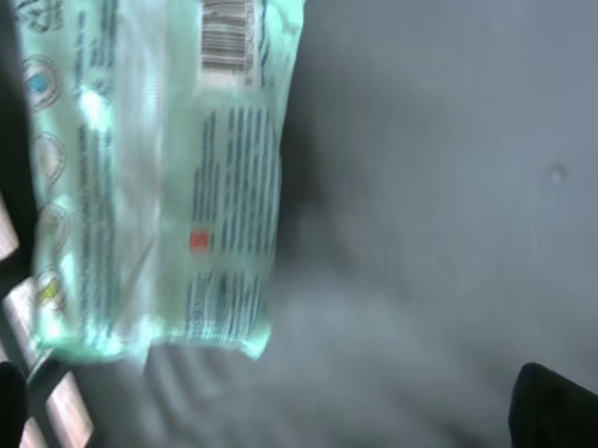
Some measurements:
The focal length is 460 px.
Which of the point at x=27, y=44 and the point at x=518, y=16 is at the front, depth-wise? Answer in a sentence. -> The point at x=27, y=44 is the nearer one.
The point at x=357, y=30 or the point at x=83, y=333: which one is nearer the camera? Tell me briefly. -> Going with the point at x=83, y=333.
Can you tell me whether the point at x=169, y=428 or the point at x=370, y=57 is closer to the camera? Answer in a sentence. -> Pretty sure it's the point at x=370, y=57.
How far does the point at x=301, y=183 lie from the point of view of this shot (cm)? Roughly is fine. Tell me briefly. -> Looks like 16 cm.
